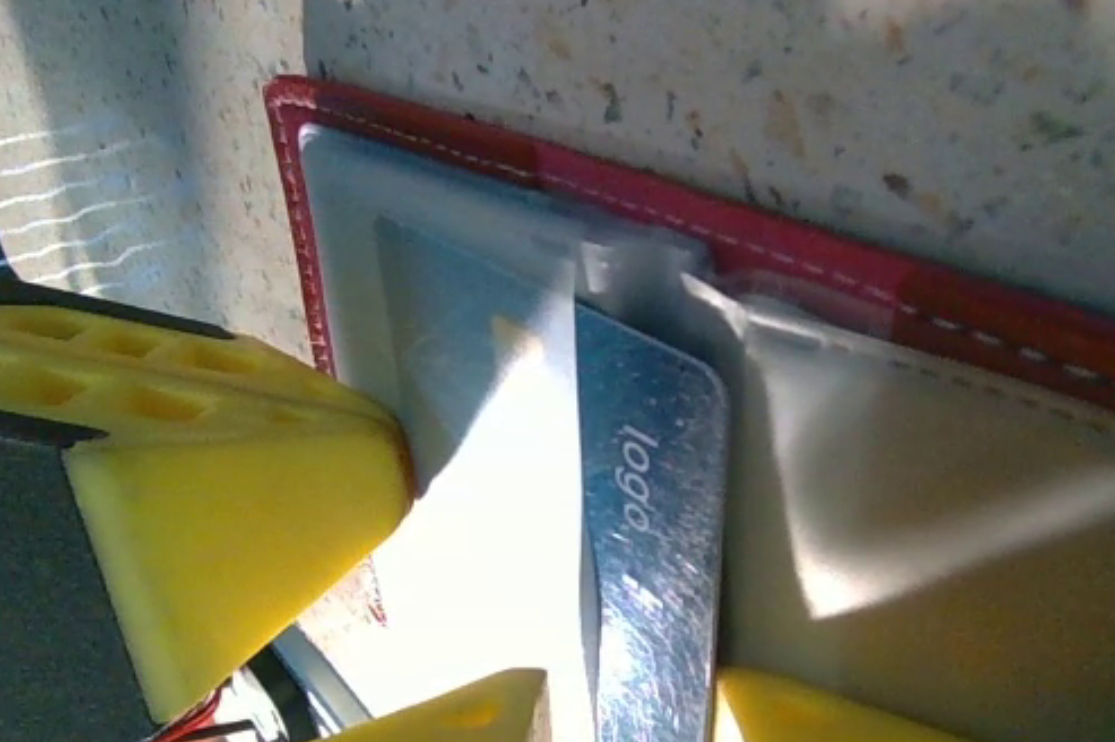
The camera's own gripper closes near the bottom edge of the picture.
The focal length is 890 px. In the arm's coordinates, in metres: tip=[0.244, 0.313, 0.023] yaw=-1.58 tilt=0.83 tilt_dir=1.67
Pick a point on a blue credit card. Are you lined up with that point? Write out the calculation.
Blue credit card: at (657, 487)
Where the gripper would land if lowered vertically: (674, 676)
Offset right in the picture ≈ -0.004 m
Offset up in the picture ≈ 0.024 m
Picture right, in the arm's axes = (cos(yaw), sin(yaw)) = (cos(-1.58), sin(-1.58)) = (-0.009, -1.000)
Picture up, in the arm's axes = (-sin(yaw), cos(yaw)) = (1.000, -0.009)
Move = offset right × picture right + offset up × picture up = -0.004 × (-0.009, -1.000) + 0.024 × (1.000, -0.009) = (0.024, 0.004) m
Goal = tip + move = (0.244, 0.313) + (0.024, 0.004) = (0.268, 0.317) m
Length of the move = √(0.024² + 0.004²) = 0.024 m
Lined up (within 0.02 m)? 0.024 ≥ 0.02, so no
